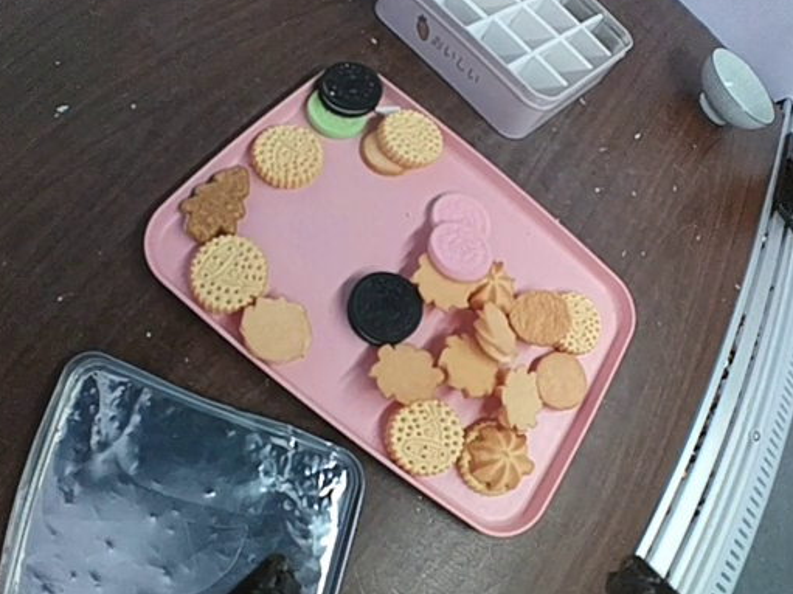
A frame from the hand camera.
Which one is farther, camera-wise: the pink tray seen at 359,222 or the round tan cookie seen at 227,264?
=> pink tray
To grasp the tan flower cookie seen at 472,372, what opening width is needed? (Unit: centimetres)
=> 4.0
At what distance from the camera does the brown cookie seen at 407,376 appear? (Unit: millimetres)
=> 305
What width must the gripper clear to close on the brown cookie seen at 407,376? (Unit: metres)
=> 0.038
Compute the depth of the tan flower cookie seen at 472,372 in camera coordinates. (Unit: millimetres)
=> 319
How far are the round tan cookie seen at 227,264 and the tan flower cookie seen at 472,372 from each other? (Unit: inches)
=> 6.4
